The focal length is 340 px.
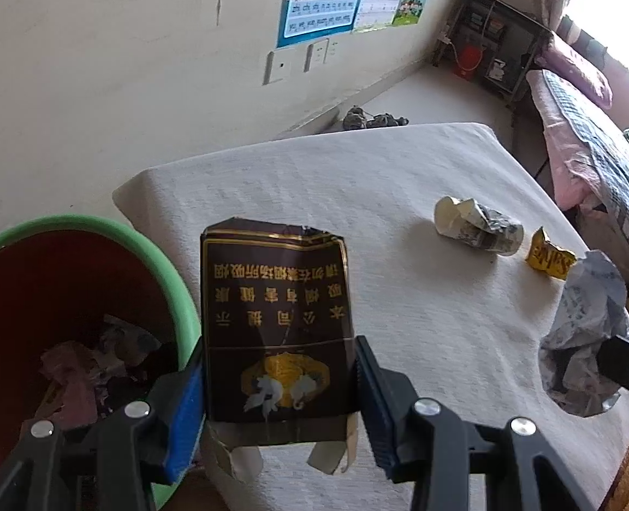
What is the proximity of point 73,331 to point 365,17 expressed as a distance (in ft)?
3.87

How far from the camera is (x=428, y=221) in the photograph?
335mm

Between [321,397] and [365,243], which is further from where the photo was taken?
[365,243]

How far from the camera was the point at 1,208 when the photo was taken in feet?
1.04

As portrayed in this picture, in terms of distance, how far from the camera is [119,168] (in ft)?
1.66

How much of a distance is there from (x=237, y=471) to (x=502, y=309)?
289 mm

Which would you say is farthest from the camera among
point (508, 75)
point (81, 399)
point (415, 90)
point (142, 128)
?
point (508, 75)

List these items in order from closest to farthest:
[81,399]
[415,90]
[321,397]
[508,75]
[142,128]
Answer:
1. [321,397]
2. [81,399]
3. [142,128]
4. [415,90]
5. [508,75]

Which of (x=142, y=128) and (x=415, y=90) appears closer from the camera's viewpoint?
(x=142, y=128)

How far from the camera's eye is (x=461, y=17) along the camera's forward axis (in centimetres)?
190.3

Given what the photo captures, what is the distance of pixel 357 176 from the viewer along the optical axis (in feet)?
1.15

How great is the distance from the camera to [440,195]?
1.205 feet

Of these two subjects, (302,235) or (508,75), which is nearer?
(302,235)

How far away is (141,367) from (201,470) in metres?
0.15

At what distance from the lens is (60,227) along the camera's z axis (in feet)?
0.69

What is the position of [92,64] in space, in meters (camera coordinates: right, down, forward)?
(-0.299, -0.270, 0.333)

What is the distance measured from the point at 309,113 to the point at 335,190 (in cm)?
81.5

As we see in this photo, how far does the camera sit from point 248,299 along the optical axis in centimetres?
10.1

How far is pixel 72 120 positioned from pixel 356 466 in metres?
0.53

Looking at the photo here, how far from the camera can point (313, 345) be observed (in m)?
0.10

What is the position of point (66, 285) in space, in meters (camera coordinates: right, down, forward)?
(-0.233, 0.028, 0.253)

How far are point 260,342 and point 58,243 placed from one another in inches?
9.11

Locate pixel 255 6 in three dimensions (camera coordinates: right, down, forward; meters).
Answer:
(-0.104, -0.496, 0.525)
